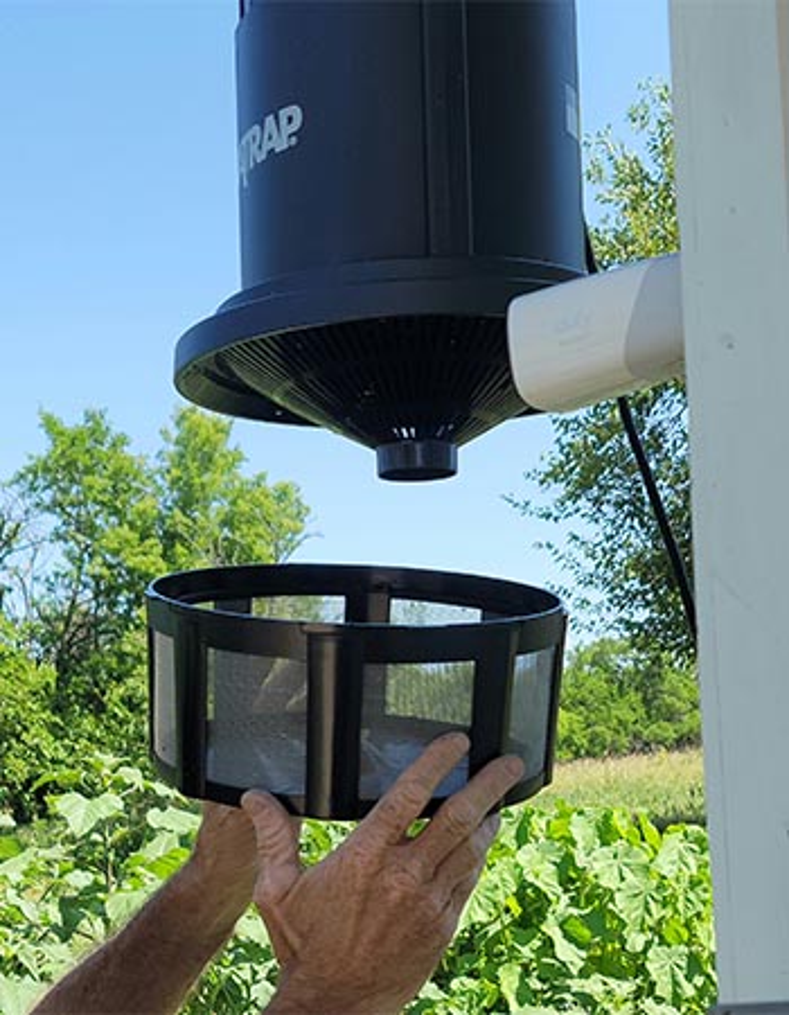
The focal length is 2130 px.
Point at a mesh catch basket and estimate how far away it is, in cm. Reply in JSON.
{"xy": [346, 682], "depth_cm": 108.5}
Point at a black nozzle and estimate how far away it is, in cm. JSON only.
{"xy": [418, 461], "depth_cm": 116.2}
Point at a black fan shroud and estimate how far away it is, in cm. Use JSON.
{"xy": [366, 366], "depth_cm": 112.6}
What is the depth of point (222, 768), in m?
1.151
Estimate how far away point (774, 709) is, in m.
0.846
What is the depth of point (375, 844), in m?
1.144
